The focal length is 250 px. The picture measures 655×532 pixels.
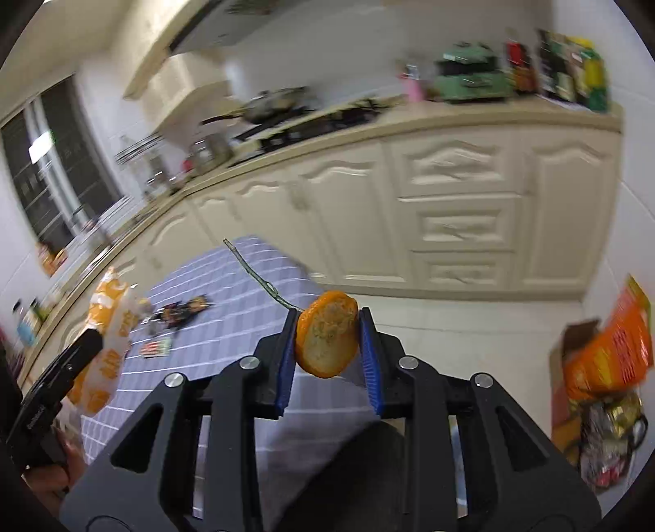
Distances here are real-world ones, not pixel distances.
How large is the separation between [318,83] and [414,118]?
31.63 inches

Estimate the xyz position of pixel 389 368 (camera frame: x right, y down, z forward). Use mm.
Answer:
(20, 39, 77)

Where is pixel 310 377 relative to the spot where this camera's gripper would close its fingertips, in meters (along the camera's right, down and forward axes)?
(-0.019, 0.087, 0.100)

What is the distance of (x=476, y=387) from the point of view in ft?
0.203

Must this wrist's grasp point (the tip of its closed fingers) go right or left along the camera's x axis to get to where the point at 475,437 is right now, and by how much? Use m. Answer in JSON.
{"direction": "right", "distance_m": 0.040}

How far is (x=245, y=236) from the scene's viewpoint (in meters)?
0.551

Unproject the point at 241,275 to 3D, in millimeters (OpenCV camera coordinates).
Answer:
(-152, 39, 419)

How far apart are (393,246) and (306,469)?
0.872 m

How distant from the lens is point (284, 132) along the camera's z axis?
3.187ft

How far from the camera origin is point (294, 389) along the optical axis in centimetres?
21.6

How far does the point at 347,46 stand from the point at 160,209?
4.411 ft

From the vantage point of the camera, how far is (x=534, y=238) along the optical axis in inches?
25.79

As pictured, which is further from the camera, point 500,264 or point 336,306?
point 500,264

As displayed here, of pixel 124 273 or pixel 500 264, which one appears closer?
pixel 500 264

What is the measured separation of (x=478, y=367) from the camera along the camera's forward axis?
2.463 ft

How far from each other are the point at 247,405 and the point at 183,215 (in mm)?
1564

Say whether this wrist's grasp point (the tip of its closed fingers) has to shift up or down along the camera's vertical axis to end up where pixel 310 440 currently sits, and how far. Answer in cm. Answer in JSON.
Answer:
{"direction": "down", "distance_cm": 14.4}

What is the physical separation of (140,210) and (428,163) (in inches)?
76.03

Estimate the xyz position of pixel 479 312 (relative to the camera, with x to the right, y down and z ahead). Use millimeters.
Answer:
(644, 253, 924)

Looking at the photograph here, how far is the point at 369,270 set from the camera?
3.666 ft

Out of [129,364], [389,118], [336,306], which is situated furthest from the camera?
[389,118]

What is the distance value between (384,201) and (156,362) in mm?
798

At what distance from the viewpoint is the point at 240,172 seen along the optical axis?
1.041m

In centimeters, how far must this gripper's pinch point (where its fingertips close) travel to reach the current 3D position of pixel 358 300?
115.5

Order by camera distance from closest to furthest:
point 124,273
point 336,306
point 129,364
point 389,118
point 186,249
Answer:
1. point 336,306
2. point 129,364
3. point 389,118
4. point 124,273
5. point 186,249

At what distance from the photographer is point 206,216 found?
1.379 metres

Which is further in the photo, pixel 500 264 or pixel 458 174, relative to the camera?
pixel 500 264
